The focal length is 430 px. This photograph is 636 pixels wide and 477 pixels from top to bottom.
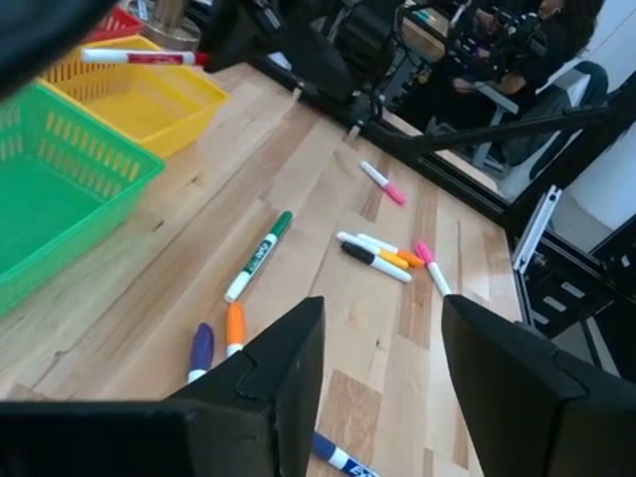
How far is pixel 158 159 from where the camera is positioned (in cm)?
32.9

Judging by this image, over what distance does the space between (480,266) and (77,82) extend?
51.3cm

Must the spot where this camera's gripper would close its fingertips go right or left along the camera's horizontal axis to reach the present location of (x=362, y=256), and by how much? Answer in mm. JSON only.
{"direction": "right", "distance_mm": 30}

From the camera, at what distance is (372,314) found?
412 millimetres

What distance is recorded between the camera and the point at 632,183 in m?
3.10

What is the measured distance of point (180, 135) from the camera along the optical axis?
0.41 m

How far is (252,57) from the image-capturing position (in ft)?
1.28

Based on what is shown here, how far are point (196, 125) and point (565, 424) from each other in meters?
0.43

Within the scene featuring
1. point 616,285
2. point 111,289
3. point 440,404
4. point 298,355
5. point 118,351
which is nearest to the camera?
point 298,355

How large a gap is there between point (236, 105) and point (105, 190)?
27.0 centimetres

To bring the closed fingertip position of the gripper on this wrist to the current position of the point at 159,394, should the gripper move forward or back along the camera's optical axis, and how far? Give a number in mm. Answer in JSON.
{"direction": "forward", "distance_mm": 162}

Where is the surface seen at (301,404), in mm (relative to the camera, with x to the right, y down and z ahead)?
(-3, 30, 76)

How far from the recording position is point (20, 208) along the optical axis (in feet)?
1.04

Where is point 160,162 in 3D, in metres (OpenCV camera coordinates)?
(-0.116, -0.057, 0.329)

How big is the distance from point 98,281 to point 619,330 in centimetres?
292.9

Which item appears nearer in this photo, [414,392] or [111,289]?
[111,289]

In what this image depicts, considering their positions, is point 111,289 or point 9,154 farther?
point 9,154

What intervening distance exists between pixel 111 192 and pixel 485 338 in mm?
336

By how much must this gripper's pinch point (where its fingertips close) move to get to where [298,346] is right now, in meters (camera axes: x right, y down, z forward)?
(-0.021, -0.001, -0.032)

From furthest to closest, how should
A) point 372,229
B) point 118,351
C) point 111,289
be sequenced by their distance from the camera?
point 372,229, point 111,289, point 118,351

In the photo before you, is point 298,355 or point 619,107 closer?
point 298,355

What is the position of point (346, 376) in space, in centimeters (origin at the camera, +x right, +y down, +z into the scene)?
(2.4, 11.2, 34.5)

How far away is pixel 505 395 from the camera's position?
71 mm

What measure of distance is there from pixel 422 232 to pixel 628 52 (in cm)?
365.5

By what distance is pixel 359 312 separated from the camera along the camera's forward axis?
407 millimetres

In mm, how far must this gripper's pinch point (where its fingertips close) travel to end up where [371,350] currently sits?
284

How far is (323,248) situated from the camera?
44.9cm
